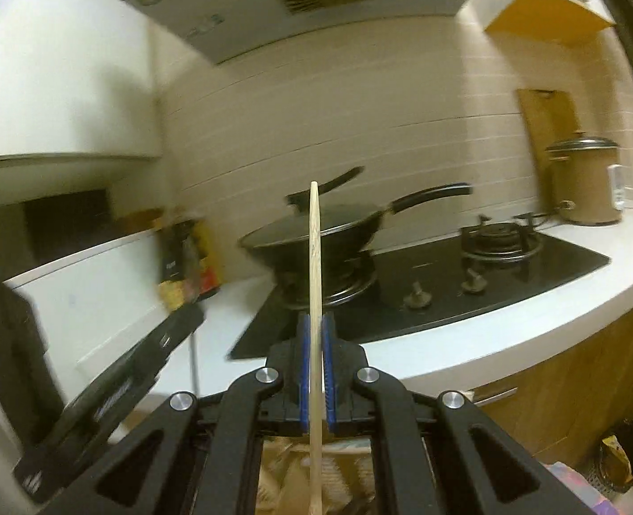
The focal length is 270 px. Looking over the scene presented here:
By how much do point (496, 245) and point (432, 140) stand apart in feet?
1.349

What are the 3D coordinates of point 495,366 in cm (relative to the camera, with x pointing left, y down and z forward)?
(-21.3, 13.0, 25.6)

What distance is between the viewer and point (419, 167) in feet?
2.499

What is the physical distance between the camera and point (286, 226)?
20.18 inches

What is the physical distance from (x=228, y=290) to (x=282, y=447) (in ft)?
2.234

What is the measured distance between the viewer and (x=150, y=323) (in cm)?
62.9

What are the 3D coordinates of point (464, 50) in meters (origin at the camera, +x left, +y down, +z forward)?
(-0.505, -0.704, 0.624)

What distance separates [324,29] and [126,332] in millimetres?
1065

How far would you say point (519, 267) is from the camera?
1.351 ft

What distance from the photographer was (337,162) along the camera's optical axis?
0.788m

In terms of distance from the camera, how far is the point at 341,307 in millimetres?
489

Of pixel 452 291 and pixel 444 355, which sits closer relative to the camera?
pixel 444 355

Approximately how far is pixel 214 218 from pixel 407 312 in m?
0.710

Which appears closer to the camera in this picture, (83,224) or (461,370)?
(461,370)

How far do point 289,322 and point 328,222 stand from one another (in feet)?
0.623

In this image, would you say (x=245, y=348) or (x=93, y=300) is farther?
(x=93, y=300)

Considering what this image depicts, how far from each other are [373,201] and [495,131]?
498 millimetres

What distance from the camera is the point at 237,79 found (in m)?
0.741

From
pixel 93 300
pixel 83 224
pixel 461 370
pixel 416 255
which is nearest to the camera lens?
pixel 461 370

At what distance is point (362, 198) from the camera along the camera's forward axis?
2.646ft

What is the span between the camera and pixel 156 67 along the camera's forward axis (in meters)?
0.743

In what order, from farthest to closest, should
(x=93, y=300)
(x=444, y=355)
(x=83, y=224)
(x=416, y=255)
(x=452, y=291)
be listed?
(x=83, y=224), (x=416, y=255), (x=93, y=300), (x=452, y=291), (x=444, y=355)

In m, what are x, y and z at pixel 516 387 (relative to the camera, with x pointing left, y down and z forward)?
(-0.278, 0.180, 0.272)
